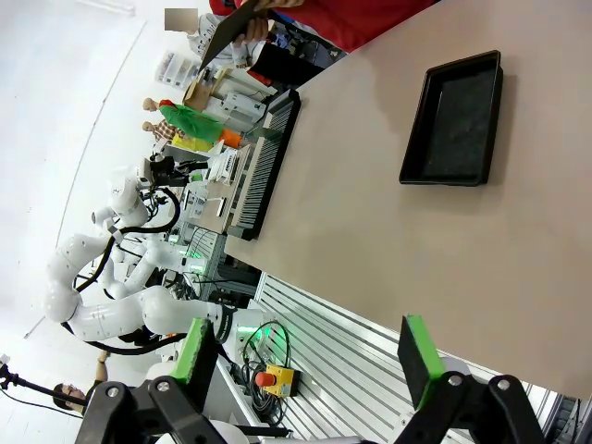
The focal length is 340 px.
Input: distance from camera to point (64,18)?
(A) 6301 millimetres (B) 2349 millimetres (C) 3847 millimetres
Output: C
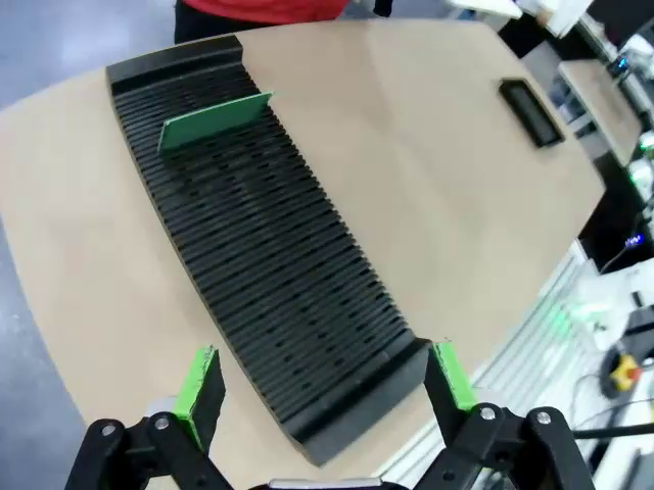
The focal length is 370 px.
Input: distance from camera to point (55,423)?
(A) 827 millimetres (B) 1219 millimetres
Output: A
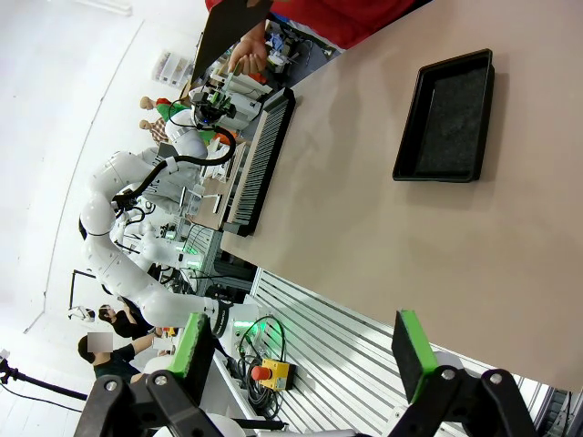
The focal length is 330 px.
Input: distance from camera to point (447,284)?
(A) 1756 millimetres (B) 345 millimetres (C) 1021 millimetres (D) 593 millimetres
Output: B
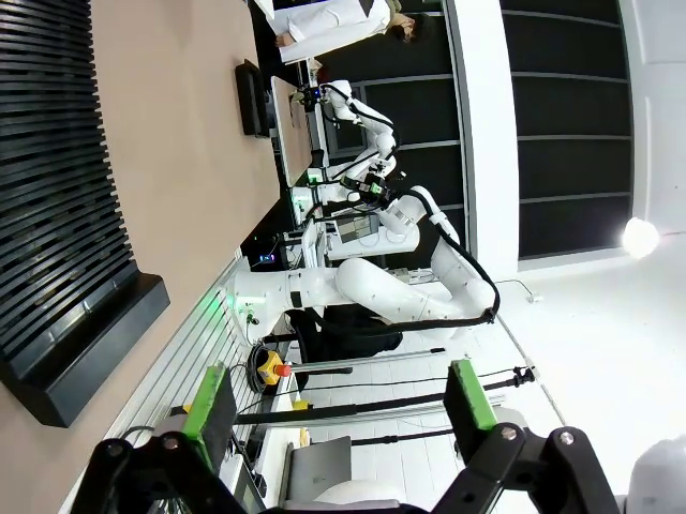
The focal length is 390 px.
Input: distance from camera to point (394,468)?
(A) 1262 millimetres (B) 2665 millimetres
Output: B
